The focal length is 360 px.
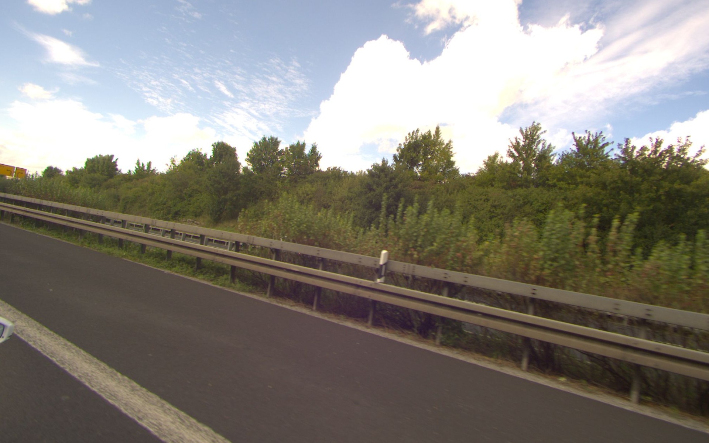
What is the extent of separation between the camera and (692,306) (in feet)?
16.6

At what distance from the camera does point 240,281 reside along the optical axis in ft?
30.2

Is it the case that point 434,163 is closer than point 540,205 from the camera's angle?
No

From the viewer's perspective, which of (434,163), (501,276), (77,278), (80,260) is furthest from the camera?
(434,163)

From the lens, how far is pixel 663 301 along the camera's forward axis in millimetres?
5026

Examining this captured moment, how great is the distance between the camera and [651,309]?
4652mm

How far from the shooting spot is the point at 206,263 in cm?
1008

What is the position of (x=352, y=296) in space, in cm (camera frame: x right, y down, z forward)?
(-7, 129, 748)

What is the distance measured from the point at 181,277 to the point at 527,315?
7.58 metres

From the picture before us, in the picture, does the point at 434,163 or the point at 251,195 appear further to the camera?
the point at 251,195

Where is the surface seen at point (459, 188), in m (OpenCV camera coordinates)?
(9.53, -3.76, 33.50)

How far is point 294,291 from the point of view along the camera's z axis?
858 cm

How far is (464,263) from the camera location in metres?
6.28

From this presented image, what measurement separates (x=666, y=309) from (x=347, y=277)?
15.1 ft

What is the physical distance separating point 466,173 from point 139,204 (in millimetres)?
49781

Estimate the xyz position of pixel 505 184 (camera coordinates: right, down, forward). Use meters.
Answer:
(12.18, -3.73, 29.74)

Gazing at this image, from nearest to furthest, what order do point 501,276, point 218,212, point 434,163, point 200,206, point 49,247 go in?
point 501,276, point 49,247, point 434,163, point 218,212, point 200,206

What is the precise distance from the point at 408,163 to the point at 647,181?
2109 cm

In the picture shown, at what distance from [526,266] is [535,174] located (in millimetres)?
26333

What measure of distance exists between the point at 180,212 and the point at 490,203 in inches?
1625

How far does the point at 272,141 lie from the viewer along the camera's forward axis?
162 ft

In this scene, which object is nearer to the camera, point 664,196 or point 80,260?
point 80,260

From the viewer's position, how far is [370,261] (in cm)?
678
